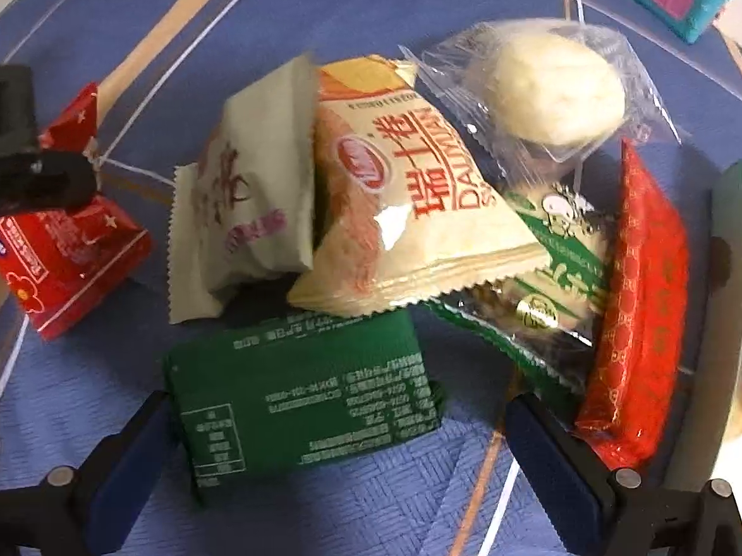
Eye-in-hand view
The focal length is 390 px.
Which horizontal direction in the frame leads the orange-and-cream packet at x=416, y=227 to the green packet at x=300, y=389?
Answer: left
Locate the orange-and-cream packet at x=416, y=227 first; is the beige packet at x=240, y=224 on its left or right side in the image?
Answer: left
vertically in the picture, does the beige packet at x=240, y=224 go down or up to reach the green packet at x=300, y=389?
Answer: down
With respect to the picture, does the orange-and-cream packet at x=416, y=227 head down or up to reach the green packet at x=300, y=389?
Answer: down
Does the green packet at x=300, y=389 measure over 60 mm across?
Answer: No.
